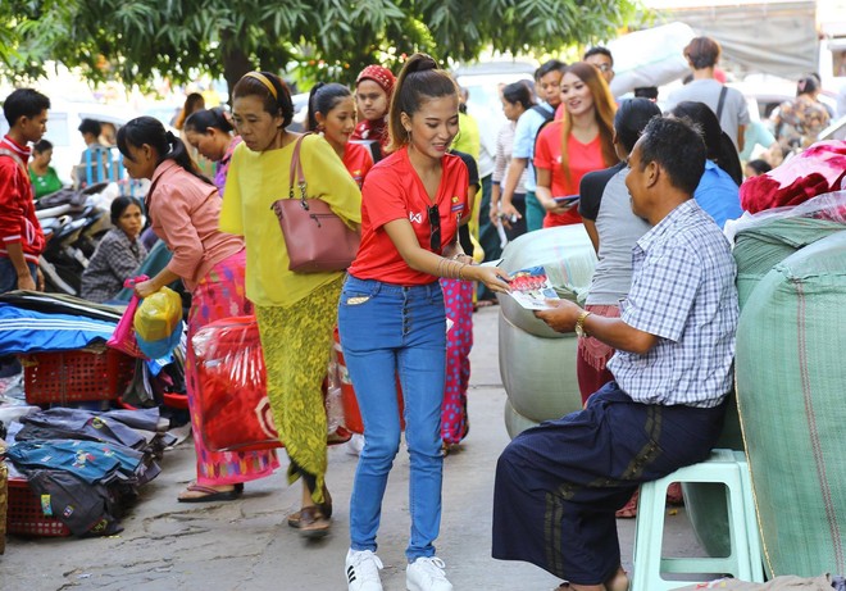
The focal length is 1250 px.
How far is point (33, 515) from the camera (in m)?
5.277
